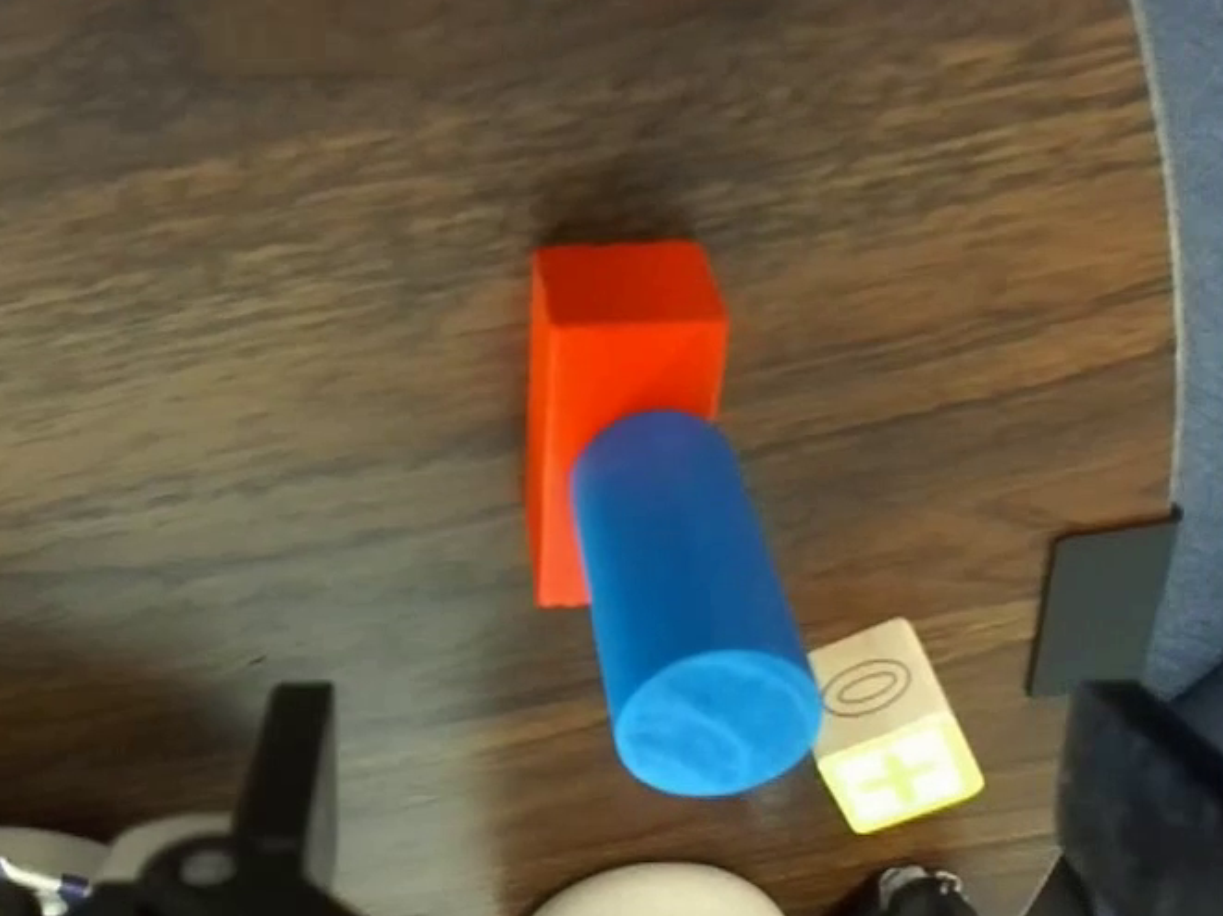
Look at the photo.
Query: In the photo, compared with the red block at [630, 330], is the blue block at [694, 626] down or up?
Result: down
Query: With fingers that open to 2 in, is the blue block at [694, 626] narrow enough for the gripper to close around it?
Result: Yes.
